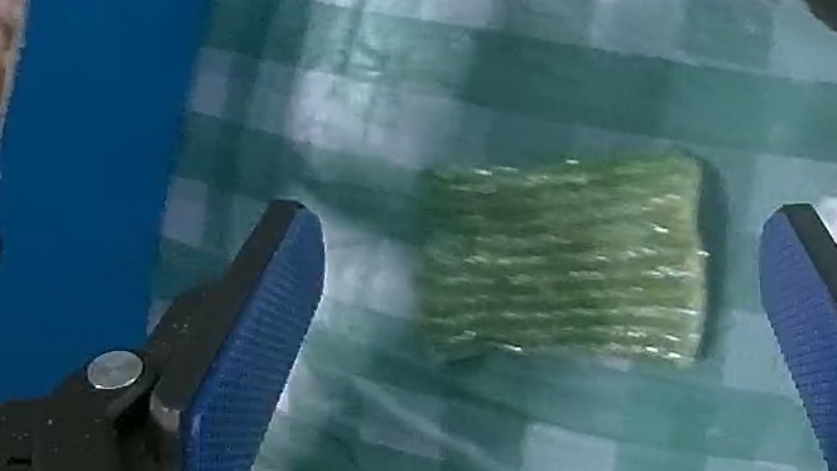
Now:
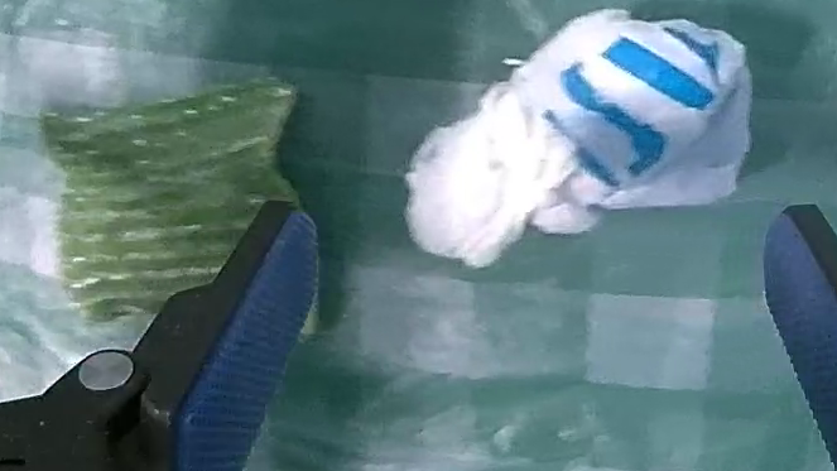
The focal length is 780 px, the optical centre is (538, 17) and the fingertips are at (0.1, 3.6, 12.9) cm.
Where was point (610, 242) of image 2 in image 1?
out of view
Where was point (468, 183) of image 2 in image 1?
out of view
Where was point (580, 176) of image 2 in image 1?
out of view
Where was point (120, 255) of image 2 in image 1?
[505, 297]
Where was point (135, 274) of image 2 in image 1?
[520, 314]
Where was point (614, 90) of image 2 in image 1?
out of view
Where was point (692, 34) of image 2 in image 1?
out of view
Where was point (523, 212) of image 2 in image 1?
out of view
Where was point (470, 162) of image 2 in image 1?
out of view
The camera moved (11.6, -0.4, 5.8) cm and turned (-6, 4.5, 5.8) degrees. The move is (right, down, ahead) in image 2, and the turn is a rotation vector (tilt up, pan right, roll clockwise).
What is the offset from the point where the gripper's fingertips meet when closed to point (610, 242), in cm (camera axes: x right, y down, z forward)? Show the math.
Match in image 1: out of view, so can't triangulate
Depth ≈ 22.0 cm
Right of the camera ≈ 2.1 cm
Down from the camera ≈ 6.6 cm
Offset = (right, down, depth) - fingertips = (2.1, 6.6, 22.0) - (0.1, 3.6, 12.9) = (2.0, 3.0, 9.1) cm
Would closing now pinch that exact spot? no
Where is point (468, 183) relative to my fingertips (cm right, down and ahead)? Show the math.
Match in image 1: out of view, so can't triangulate
Depth ≈ 19.2 cm
Right of the camera = (x - centre x) * depth / focal length = (468 - 538) * 19.2 / 780 = -1.7 cm
Down from the camera = (y - centre y) * depth / focal length = (183 - 17) * 19.2 / 780 = 4.1 cm
Offset = (right, down, depth) - fingertips = (-1.7, 4.1, 19.2) - (0.1, 3.6, 12.9) = (-1.8, 0.5, 6.3) cm
Would closing now pinch that exact spot? no
